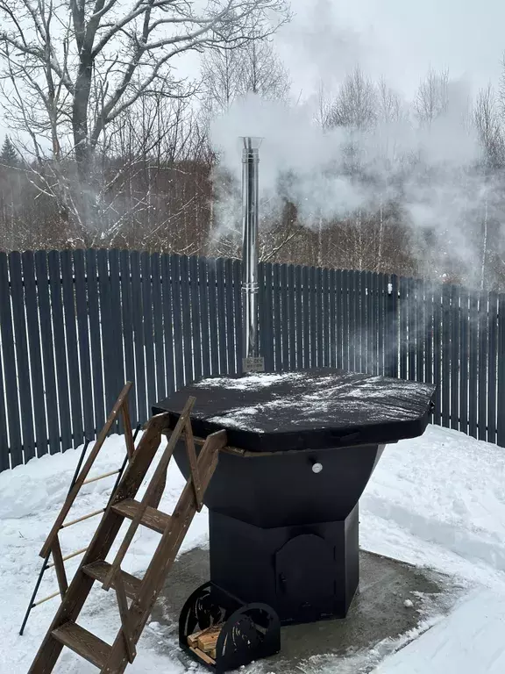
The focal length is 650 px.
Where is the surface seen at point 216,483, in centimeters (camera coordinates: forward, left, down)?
(358, 20, 81)

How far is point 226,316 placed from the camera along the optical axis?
7621 mm

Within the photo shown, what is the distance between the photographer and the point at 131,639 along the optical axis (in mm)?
2891

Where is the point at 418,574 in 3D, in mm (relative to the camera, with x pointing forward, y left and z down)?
(4379, -1124, 1605)

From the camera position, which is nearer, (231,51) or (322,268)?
(322,268)

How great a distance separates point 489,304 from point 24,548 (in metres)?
5.35

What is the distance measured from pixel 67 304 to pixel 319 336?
132 inches

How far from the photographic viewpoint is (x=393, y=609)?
390cm

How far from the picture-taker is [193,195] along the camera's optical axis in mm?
15023

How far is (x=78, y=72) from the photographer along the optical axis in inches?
540

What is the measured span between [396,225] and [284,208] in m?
5.99

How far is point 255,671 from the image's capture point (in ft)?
10.9

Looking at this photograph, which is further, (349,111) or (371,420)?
(349,111)

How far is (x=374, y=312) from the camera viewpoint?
27.9 feet

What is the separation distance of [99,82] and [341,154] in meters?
7.30

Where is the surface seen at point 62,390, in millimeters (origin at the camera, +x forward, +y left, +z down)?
(6406, 1879, 534)

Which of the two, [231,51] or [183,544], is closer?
[183,544]

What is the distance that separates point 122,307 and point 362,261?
12868 mm

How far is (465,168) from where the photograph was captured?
21703mm

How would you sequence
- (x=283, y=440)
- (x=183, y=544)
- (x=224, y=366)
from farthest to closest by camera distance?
(x=224, y=366) → (x=183, y=544) → (x=283, y=440)

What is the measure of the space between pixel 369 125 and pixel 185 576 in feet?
63.2

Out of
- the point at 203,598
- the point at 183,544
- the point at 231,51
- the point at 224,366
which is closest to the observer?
the point at 203,598

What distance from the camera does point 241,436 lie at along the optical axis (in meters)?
3.23
